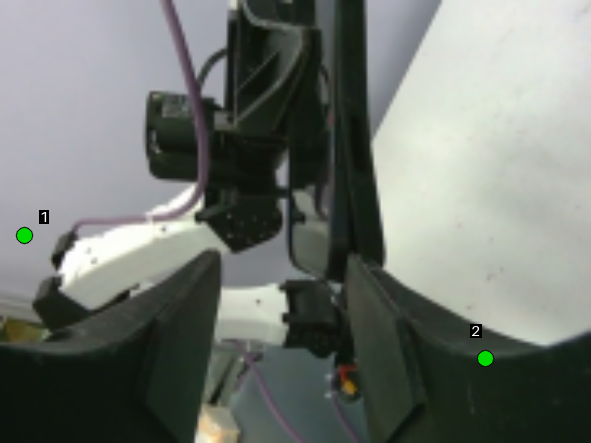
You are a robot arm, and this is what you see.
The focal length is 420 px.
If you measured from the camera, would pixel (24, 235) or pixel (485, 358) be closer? pixel (485, 358)
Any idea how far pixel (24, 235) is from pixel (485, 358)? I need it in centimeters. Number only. 80.2
